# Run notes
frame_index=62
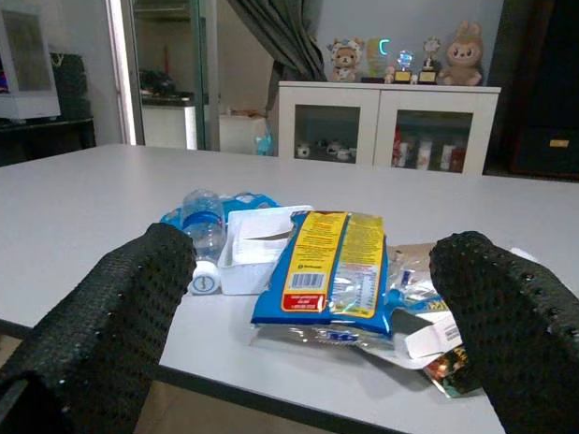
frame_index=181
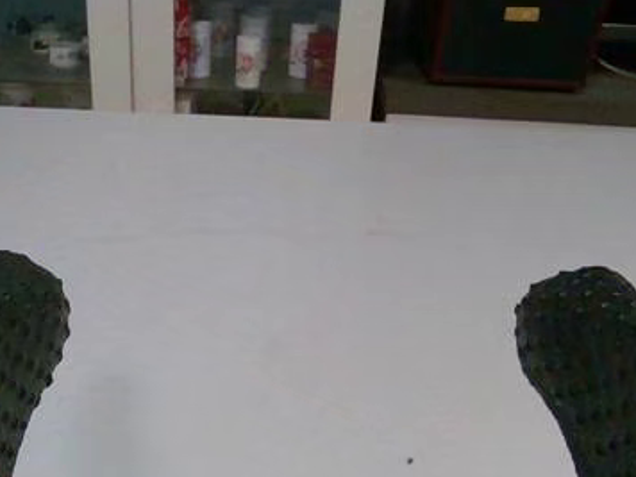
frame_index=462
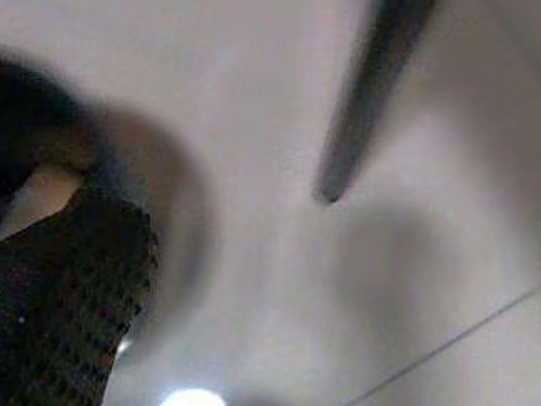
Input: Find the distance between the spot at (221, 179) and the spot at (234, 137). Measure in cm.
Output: 4.5 cm.
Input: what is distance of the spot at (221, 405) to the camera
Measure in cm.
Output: 66.1 cm.
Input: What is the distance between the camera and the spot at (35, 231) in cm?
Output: 8.5 cm.
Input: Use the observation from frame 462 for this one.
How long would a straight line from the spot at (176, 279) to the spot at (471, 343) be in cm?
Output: 30.1 cm.
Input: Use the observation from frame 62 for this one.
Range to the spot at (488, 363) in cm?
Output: 8.0 cm.
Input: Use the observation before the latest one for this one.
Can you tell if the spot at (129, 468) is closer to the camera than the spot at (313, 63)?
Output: Yes.
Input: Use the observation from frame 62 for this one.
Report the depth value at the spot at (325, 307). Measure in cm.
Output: 26.6 cm.
